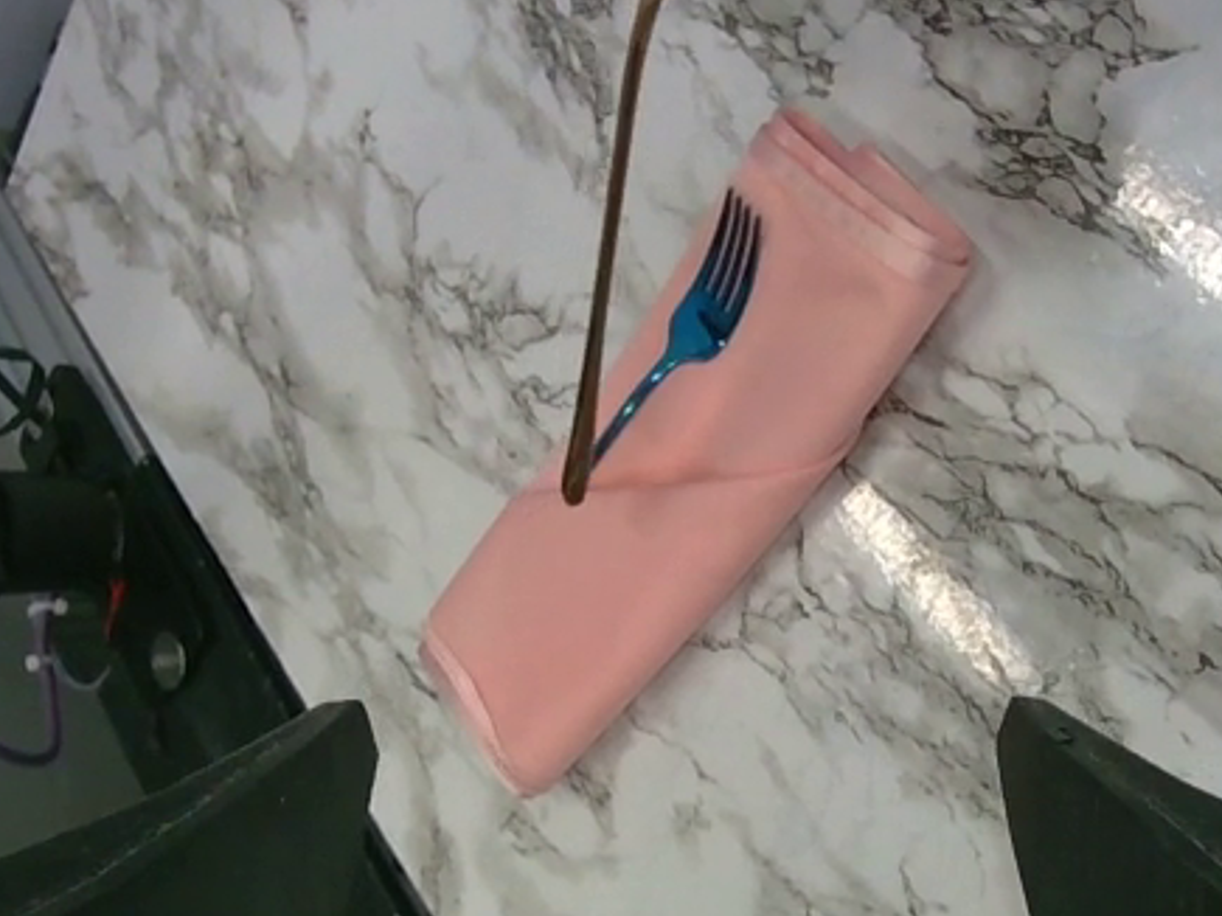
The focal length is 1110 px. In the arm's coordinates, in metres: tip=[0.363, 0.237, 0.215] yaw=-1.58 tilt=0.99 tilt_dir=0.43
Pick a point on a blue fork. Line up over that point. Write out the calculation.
Blue fork: at (703, 321)
Spot straight below the gripper: (1079, 635)
Gap right in the picture ~ -0.118 m
Gap up in the picture ~ 0.102 m
Picture right, in the arm's axes = (cos(yaw), sin(yaw)) = (cos(-1.58), sin(-1.58)) = (-0.009, -1.000)
Picture up, in the arm's axes = (-sin(yaw), cos(yaw)) = (1.000, -0.009)
Move = gap right * picture right + gap up * picture up = -0.118 * (-0.009, -1.000) + 0.102 * (1.000, -0.009) = (0.103, 0.117) m
New position = tip + move = (0.363, 0.237) + (0.103, 0.117) = (0.466, 0.354) m
Distance to move = sqrt(0.103**2 + 0.117**2) = 0.156 m
Lined up before the move (within 0.02 m)? 0.156 >= 0.02, so no
